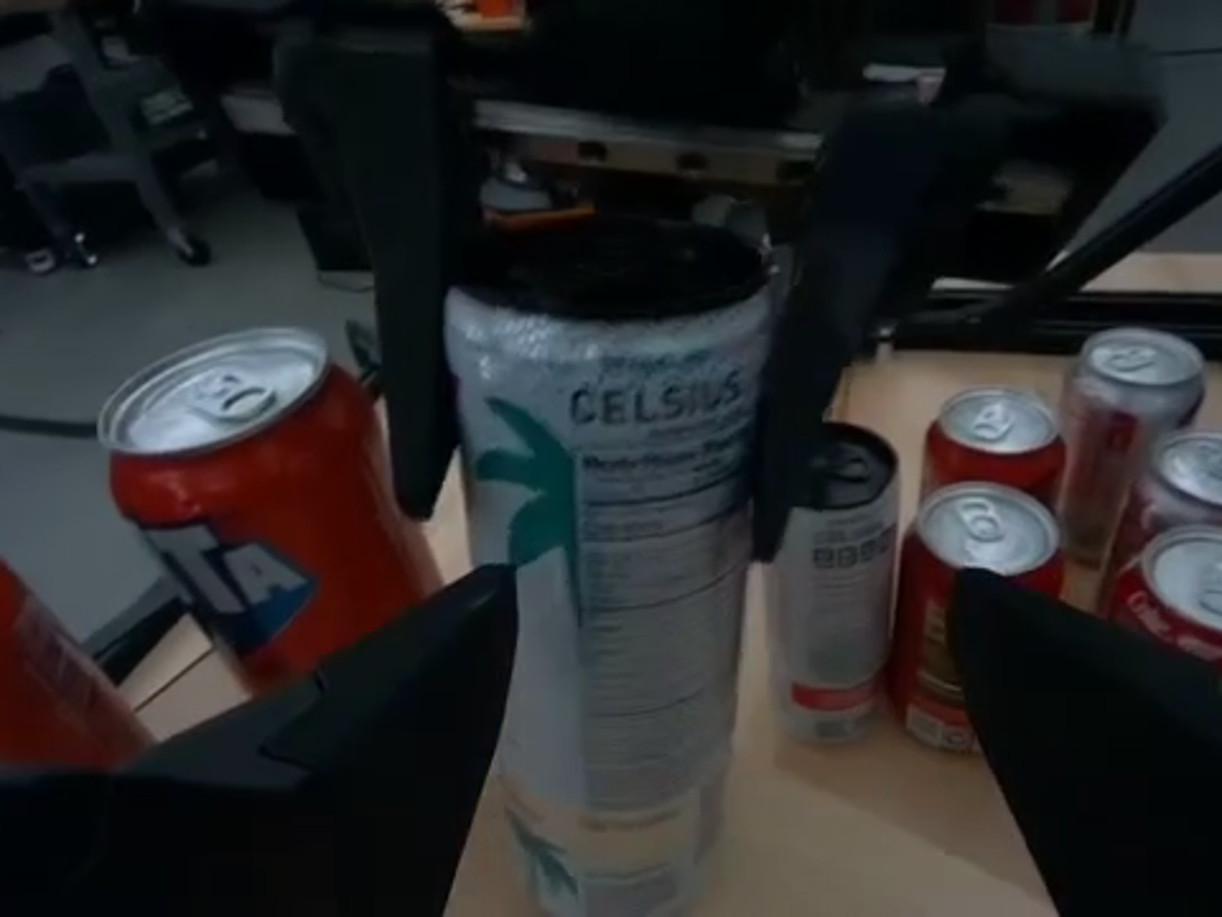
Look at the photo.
Is the white can located at (831, 571) small enough across to fit a 8 cm opening?
Options: No | Yes
=> Yes
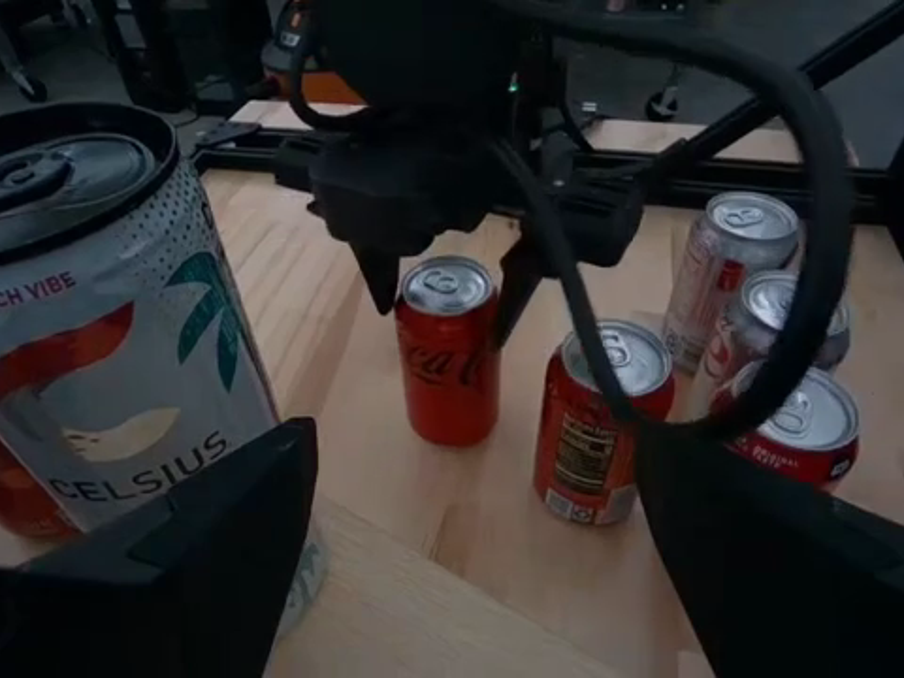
Is the red can located at (449, 292) small enough across to fit a 10 cm opening?
Options: Yes | No
=> Yes
